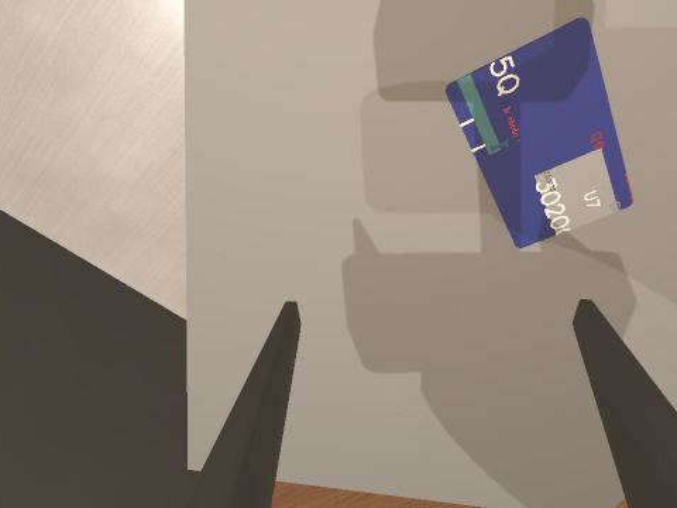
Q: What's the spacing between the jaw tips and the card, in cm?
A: 10.0
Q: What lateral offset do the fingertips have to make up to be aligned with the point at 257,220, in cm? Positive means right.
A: -7.4
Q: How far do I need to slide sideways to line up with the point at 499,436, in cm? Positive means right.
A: +5.9
